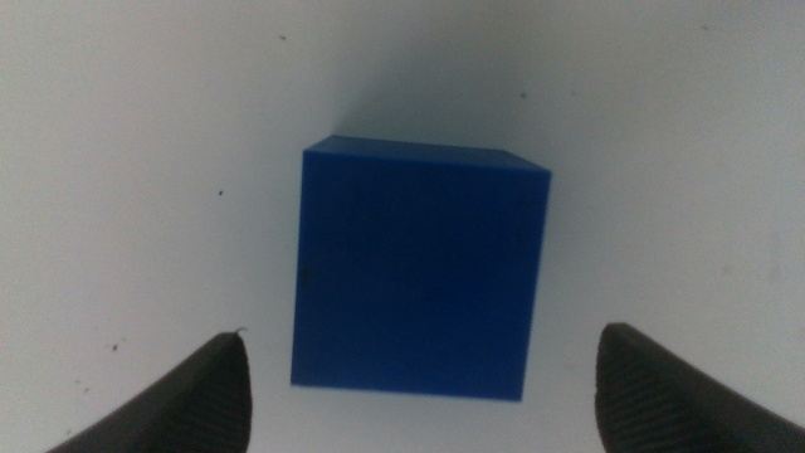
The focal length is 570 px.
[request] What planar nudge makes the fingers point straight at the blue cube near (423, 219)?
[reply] 0.0 inches to the left, then 1.1 inches up
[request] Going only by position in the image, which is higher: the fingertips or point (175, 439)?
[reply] the fingertips
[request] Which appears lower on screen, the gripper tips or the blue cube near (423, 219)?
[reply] the gripper tips
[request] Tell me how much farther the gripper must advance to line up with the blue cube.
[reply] ~0.5 inches
